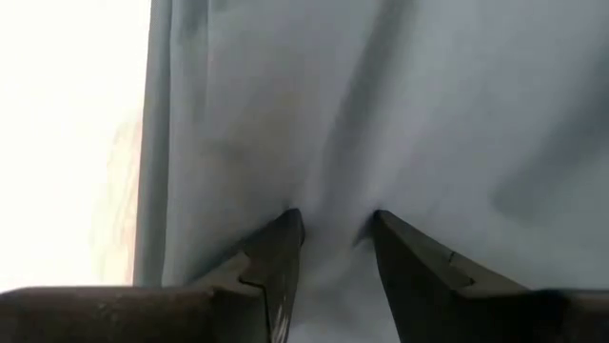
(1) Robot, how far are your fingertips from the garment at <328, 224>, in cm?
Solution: About 0.3 cm.
